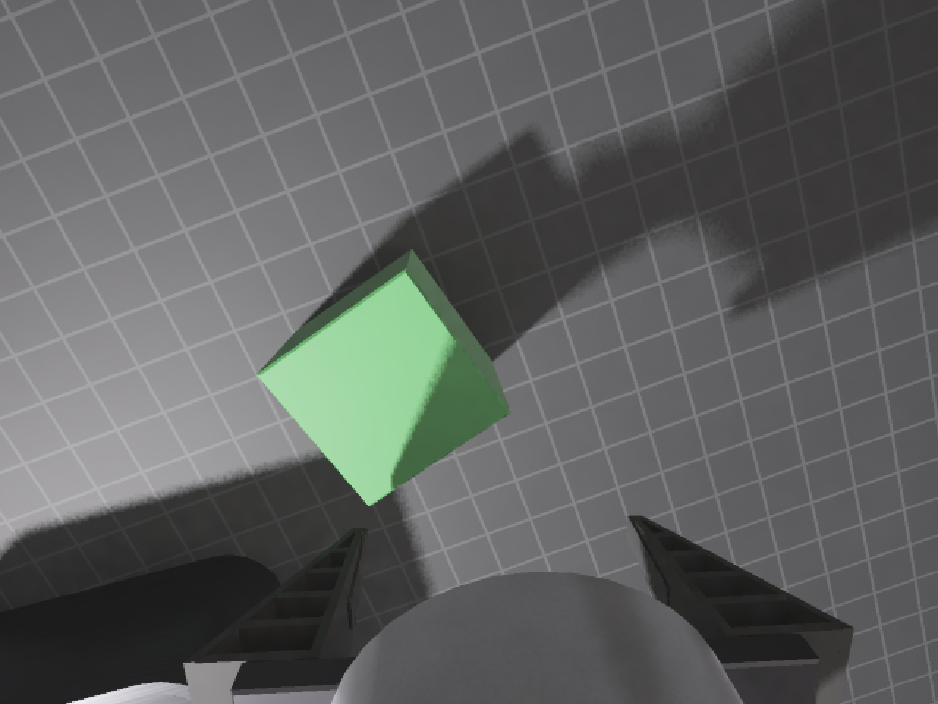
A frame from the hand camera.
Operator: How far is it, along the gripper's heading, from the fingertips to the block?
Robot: 1.1 cm
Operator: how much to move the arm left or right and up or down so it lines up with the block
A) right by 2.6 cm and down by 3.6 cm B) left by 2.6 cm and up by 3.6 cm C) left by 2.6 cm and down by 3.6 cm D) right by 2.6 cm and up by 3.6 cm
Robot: B) left by 2.6 cm and up by 3.6 cm
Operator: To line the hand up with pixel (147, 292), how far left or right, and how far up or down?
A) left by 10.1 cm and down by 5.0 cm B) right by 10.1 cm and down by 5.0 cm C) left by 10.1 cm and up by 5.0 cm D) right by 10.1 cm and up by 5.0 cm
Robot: C) left by 10.1 cm and up by 5.0 cm
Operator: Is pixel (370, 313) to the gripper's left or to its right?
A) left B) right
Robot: A) left
